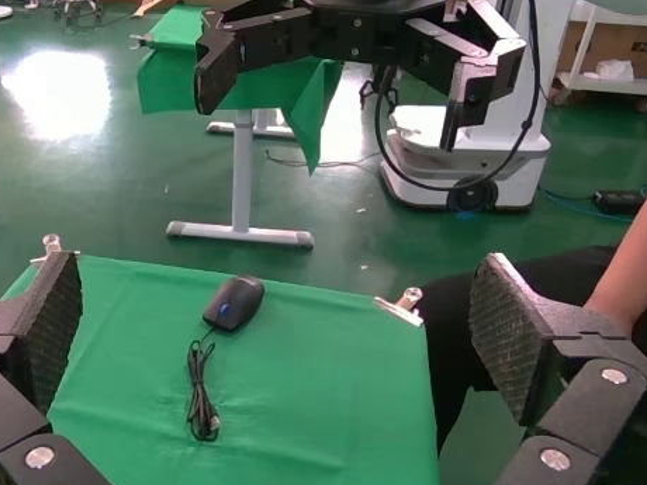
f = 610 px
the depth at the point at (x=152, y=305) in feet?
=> 2.7 feet
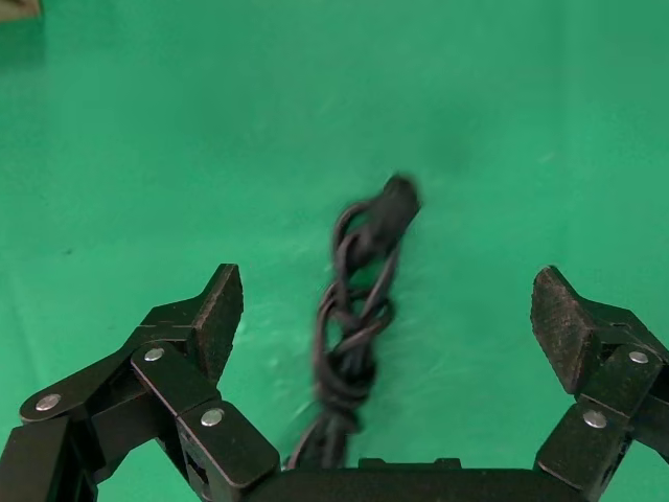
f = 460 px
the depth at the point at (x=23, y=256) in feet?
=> 1.0 feet
